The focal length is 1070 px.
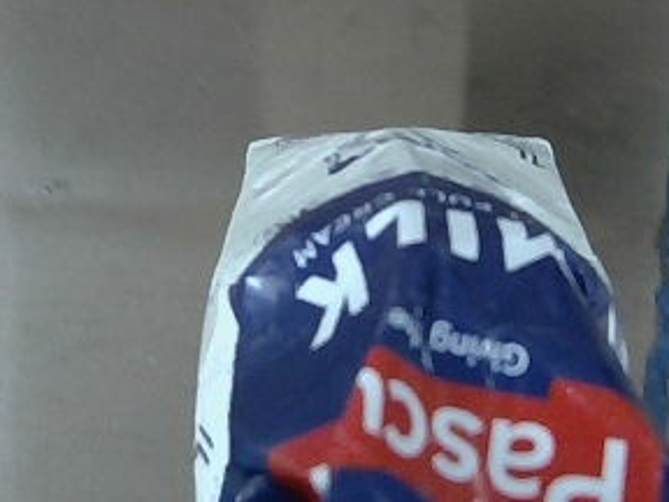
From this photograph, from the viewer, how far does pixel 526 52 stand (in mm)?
357

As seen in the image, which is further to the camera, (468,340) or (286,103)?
(286,103)

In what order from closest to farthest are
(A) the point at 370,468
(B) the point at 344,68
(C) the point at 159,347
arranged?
(A) the point at 370,468, (B) the point at 344,68, (C) the point at 159,347

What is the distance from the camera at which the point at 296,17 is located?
35.7cm

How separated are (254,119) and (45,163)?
0.074 m

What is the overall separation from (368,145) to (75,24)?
186 millimetres

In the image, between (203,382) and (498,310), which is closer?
(498,310)

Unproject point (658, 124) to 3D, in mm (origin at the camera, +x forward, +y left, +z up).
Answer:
(361, -110, 43)

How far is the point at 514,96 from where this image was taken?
361 millimetres

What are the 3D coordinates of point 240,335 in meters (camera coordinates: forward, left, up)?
(0.149, 0.013, -0.012)

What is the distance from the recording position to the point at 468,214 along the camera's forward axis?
0.512 ft

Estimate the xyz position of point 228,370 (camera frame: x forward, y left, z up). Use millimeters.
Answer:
(148, 14, -16)

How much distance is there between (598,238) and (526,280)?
240 mm

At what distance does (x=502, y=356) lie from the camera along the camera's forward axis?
0.125 m

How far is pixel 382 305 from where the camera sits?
0.449 ft

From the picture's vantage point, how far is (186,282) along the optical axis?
380 millimetres

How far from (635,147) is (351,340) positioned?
0.255 metres

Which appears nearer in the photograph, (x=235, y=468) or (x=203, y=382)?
(x=235, y=468)

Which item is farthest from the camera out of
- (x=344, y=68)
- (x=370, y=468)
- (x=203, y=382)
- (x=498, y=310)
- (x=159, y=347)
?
(x=159, y=347)

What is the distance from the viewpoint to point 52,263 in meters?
0.380

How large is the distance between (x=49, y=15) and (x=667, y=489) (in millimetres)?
297

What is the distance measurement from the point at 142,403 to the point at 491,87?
16.7 cm

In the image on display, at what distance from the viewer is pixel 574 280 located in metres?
0.145
